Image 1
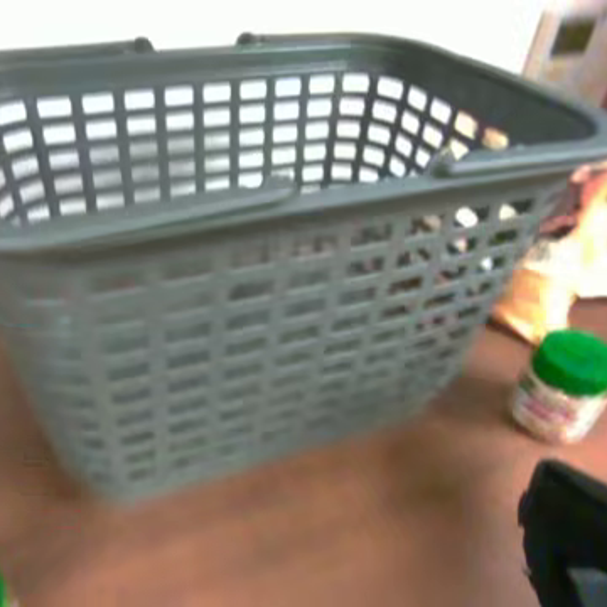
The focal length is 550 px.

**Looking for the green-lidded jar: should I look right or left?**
right

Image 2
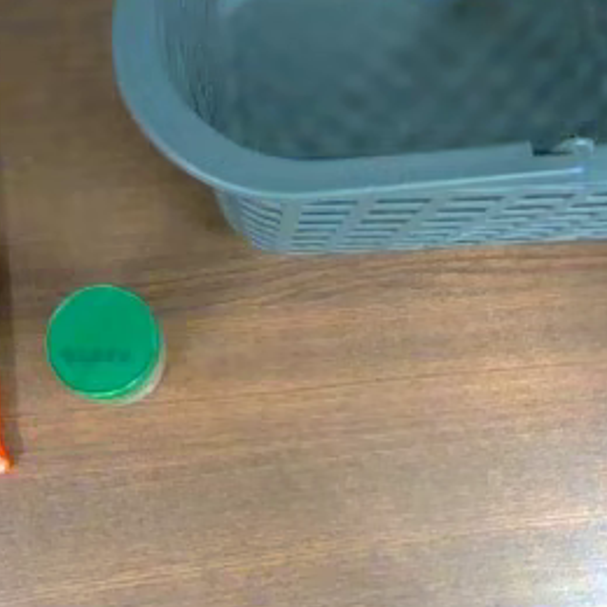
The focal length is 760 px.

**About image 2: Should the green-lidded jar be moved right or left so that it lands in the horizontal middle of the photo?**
right

